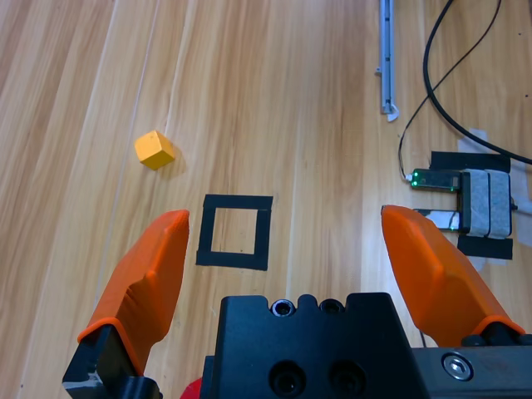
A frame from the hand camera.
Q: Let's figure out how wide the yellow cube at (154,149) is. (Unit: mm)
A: It's about 55 mm across.
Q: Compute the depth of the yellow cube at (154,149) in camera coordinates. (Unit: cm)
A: 47.7 cm.
